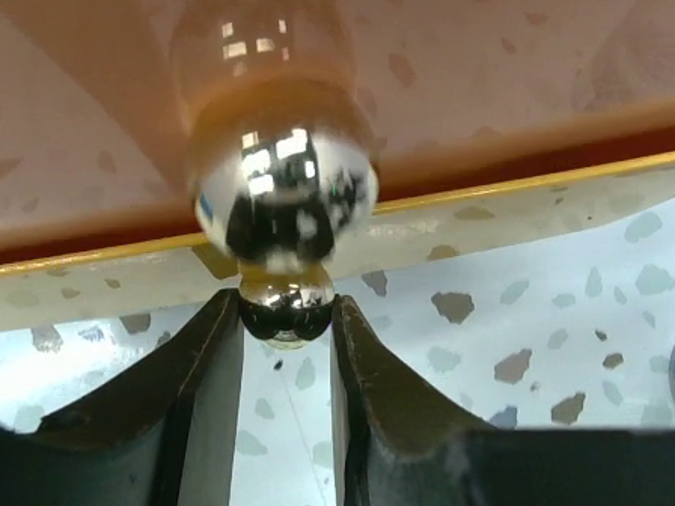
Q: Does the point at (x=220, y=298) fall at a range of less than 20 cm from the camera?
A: Yes
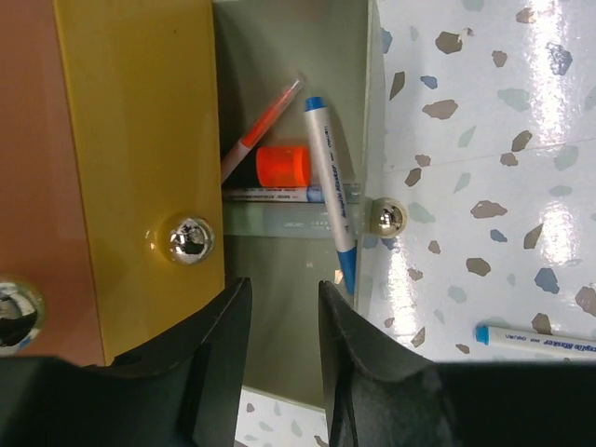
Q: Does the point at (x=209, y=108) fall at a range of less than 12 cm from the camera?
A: No
